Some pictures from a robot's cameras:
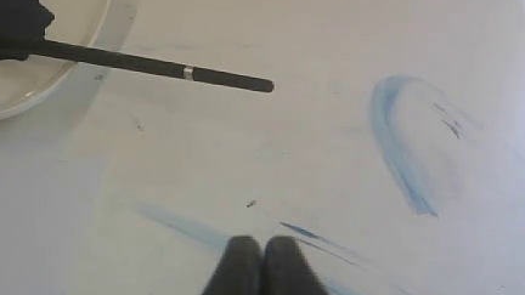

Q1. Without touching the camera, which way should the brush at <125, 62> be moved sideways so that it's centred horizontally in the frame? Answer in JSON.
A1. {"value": "right"}

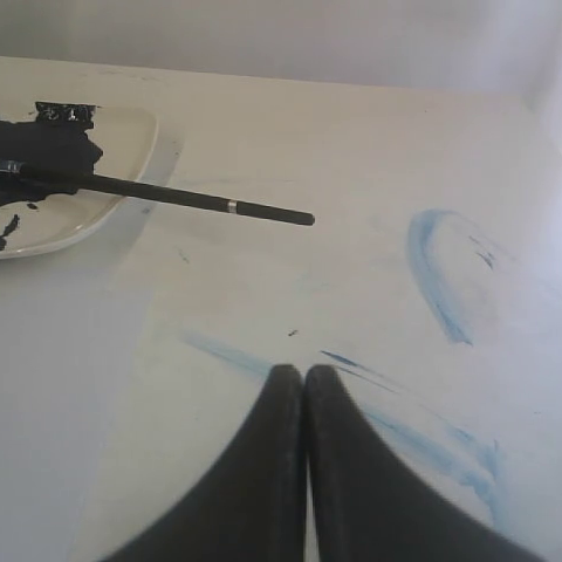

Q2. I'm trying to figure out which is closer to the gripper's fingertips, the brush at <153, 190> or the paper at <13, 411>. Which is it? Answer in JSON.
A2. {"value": "paper"}

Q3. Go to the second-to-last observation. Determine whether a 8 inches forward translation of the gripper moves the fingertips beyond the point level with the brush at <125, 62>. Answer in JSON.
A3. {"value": false}

